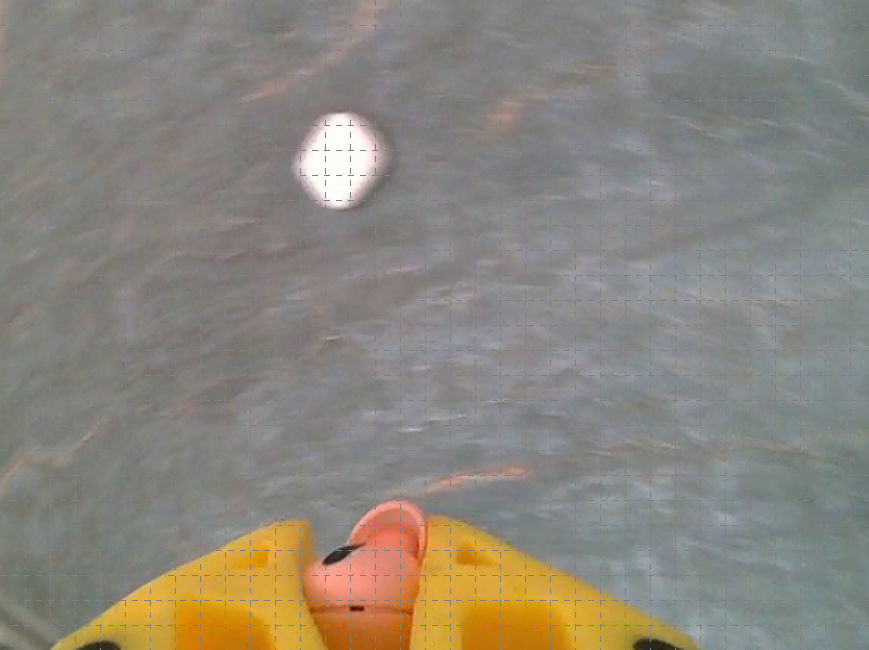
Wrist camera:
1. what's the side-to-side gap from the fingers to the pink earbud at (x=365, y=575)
0.1 centimetres to the left
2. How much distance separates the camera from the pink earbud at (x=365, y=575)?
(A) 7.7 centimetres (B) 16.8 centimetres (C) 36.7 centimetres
A
